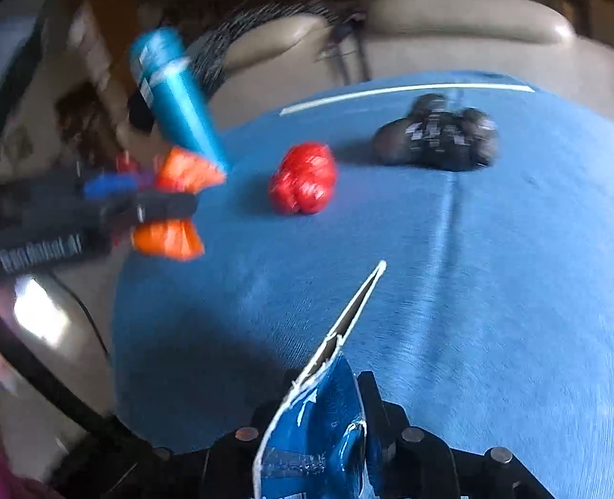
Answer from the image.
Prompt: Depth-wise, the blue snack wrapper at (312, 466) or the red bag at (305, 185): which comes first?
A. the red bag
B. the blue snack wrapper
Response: B

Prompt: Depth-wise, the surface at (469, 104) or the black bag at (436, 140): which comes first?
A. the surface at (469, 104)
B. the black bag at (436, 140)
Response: B

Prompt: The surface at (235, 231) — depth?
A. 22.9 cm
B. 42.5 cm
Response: A

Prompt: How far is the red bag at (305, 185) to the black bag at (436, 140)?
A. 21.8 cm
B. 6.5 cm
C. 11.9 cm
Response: C

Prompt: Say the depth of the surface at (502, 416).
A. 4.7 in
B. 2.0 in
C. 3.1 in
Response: C

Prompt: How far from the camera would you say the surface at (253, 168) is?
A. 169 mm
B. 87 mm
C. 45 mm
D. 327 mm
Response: D

